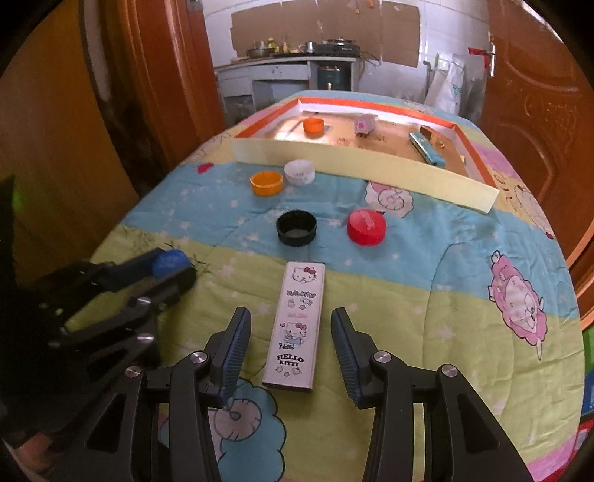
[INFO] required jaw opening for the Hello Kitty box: 1 in
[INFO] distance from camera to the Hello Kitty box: 4 in
